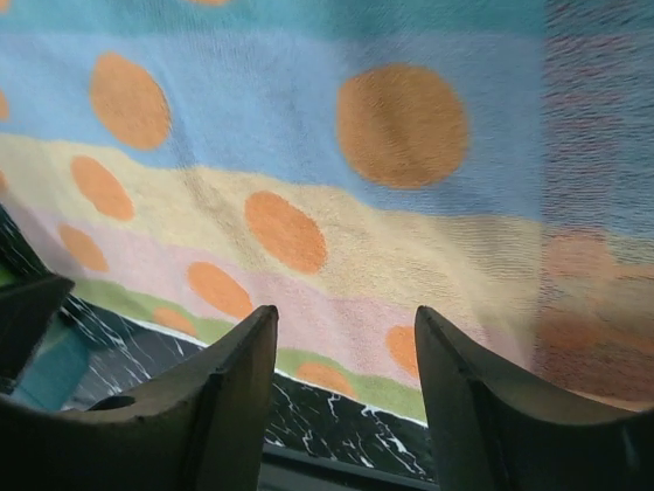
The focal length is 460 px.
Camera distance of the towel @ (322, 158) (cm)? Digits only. 17.9
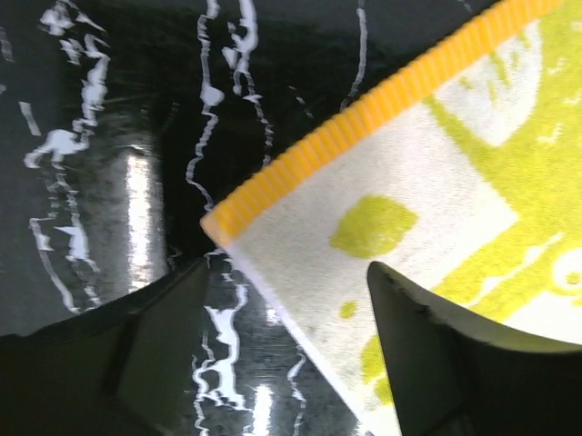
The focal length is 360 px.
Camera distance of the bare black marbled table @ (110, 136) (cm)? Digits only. 12.9
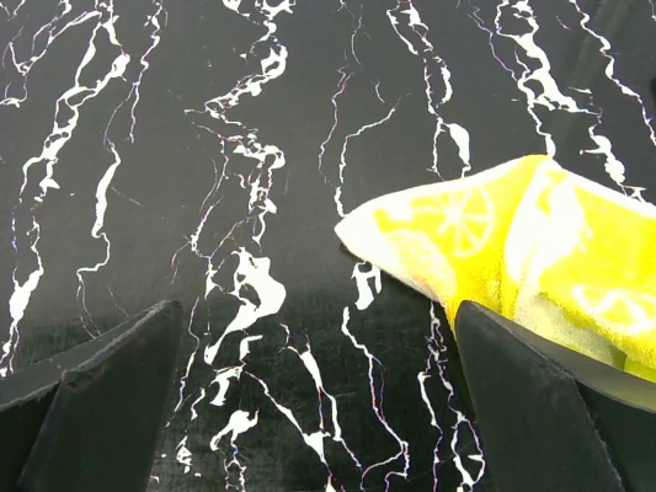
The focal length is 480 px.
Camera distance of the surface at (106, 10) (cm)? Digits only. 34.5
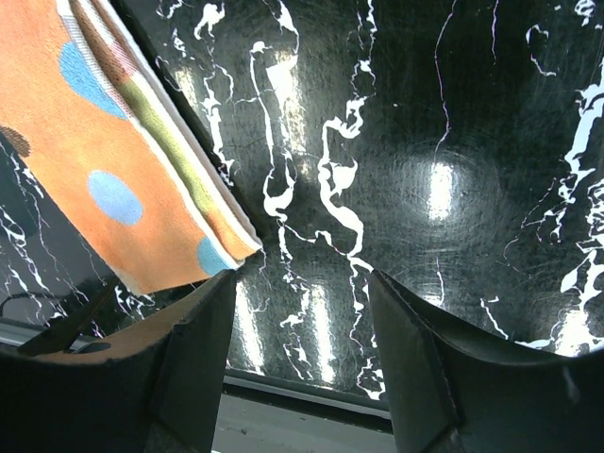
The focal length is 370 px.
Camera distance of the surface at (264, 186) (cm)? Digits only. 23.4
